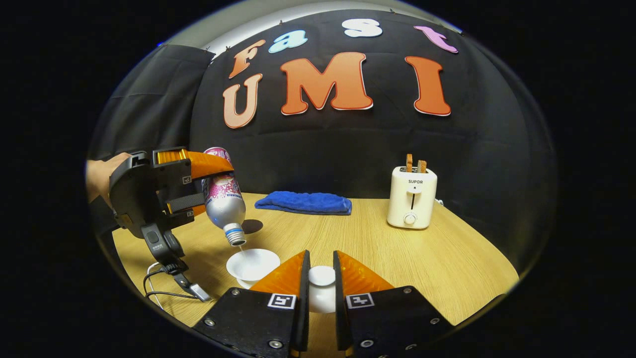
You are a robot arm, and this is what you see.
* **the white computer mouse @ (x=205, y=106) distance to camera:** no white computer mouse visible
* **pixel of the cream toaster:** (x=412, y=198)
* **wooden table pixel:** (x=397, y=258)
* **depth reading for the blue folded cloth:** 55.8cm
